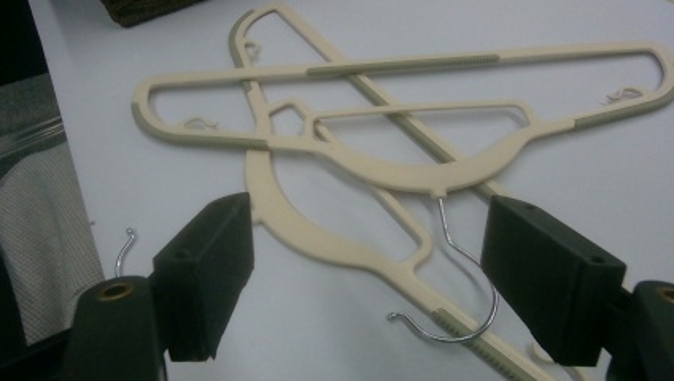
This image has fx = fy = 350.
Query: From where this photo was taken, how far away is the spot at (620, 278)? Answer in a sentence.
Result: From the viewpoint of this photo, the spot at (620, 278) is 6.7 centimeters away.
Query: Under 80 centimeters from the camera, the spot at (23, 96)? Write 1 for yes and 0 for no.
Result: 0
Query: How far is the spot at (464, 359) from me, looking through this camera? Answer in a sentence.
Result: The distance between the lens and the spot at (464, 359) is 15.8 centimeters.
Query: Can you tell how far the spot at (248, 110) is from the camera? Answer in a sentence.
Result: From the viewpoint of this photo, the spot at (248, 110) is 25.5 centimeters away.
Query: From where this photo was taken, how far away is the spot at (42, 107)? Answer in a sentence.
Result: The spot at (42, 107) appears at a camera distance of 121.2 centimeters.
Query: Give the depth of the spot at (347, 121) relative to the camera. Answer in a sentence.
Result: The range from the camera to the spot at (347, 121) is 24.5 centimeters.
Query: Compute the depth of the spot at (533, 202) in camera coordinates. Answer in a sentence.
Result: The depth of the spot at (533, 202) is 20.3 centimeters.
